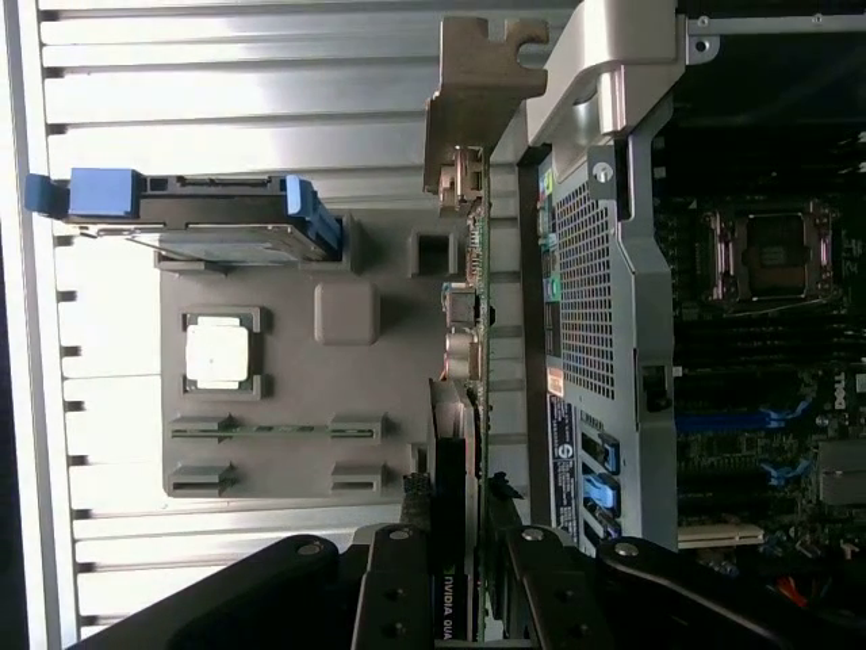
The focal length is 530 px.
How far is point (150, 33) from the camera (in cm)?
38.4
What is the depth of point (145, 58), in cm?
38.5
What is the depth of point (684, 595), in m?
0.086
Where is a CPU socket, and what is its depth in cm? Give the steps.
Location: (771, 247)
Edges: (713, 257), (832, 255)
Size in pixels = sqrt((832 - 713)^2 + (257 - 255)^2) = 119 px
Physical size ≈ 8.7 cm
Depth = focal length * physical size / size in pixels = 530 * 8.7 / 119 = 38.7 cm
